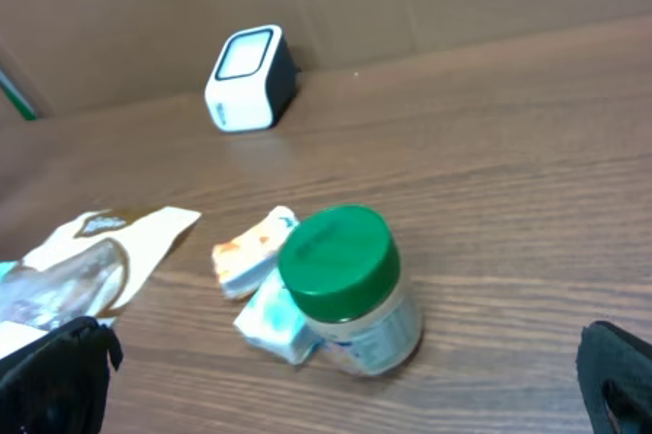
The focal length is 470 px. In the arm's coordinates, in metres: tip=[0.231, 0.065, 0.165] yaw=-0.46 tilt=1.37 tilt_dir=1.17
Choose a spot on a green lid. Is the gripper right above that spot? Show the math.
Green lid: at (337, 257)
Going straight down, the gripper lands: below the picture
Gap right in the picture ≈ -0.038 m
Gap up in the picture ≈ 0.118 m
Picture right, in the arm's axes = (cos(yaw), sin(yaw)) = (cos(-0.46), sin(-0.46)) = (0.896, -0.444)
Picture up, in the arm's axes = (-sin(yaw), cos(yaw)) = (0.444, 0.896)
Move = gap right * picture right + gap up * picture up = -0.038 * (0.896, -0.444) + 0.118 * (0.444, 0.896) = (0.018, 0.123) m
New position = tip + move = (0.231, 0.065) + (0.018, 0.123) = (0.249, 0.188) m
Length of the move = sqrt(0.018^2 + 0.123^2) = 0.124 m
Lined up (within 0.02 m)? 0.124 >= 0.02, so no
